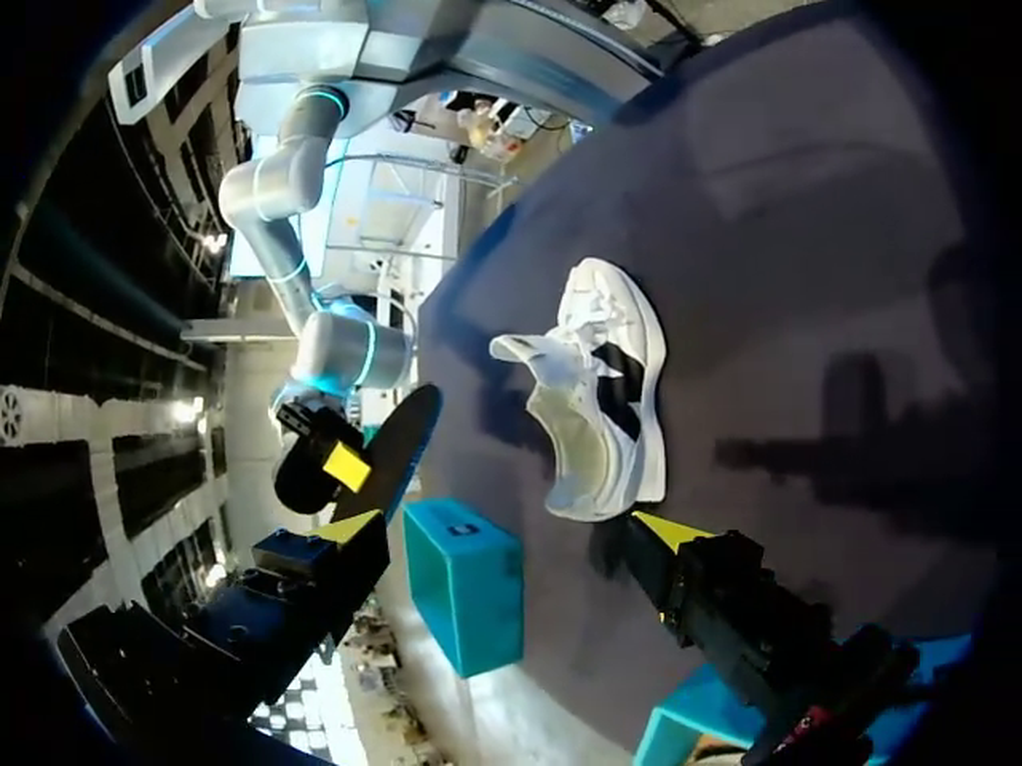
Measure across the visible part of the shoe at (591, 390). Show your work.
Real size ≈ 14.6 cm
Edge pixels: (531, 413), (662, 365)
Size in the image = sqrt((662 - 531)^2 + (413 - 365)^2) = 140 px
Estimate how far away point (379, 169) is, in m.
2.67
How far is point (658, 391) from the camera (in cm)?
33.6
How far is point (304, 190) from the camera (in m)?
0.39
